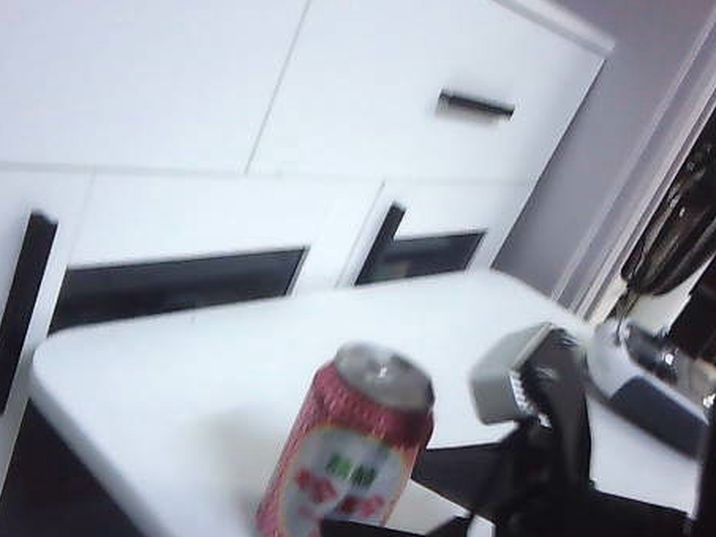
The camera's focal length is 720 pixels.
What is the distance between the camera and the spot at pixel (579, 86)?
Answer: 95.1 cm
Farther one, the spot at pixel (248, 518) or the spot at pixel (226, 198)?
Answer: the spot at pixel (226, 198)
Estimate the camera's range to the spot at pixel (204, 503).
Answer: 38.5 cm
